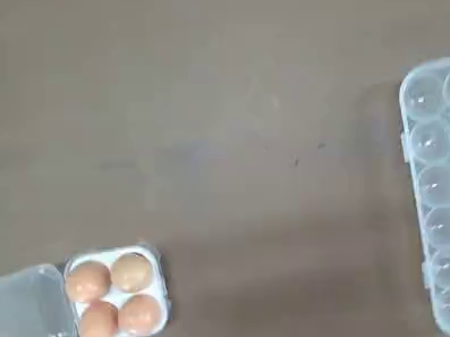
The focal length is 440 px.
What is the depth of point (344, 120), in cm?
48.2
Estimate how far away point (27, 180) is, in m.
0.478
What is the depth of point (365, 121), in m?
0.483
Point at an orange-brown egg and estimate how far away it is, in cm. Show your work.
Pixel: (87, 280)
Endpoints: (66, 281), (110, 281)
Size in the image = 110 - 66 = 44 px
True size ~ 4.4 cm
Depth = focal length * true size / size in the image = 440 * 4.4 / 44 = 44.0 cm
